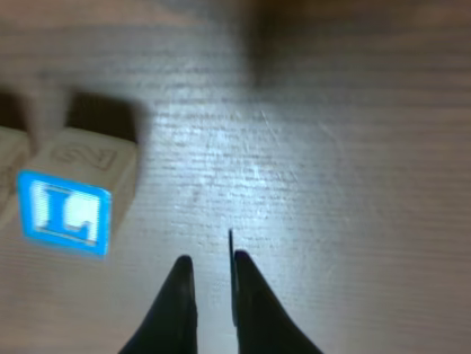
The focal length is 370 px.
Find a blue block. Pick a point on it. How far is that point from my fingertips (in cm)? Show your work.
Where the fingertips would meet: at (202, 283), depth ≈ 9.5 cm
Blue block: at (63, 205), depth ≈ 11.9 cm
Ahead = object depth − fingertip depth = 11.9 − 9.5 = 2.4 cm
Right of the fingertips ≈ -4.5 cm
Down from the fingertips ≈ -1.7 cm
Straight-line distance = √(ahead² + right² + down²) = √(2.4² + (-4.5)² + (-1.7)²) = 5.4 cm
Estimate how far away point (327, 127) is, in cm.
12.4
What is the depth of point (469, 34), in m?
0.103
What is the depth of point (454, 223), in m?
0.135
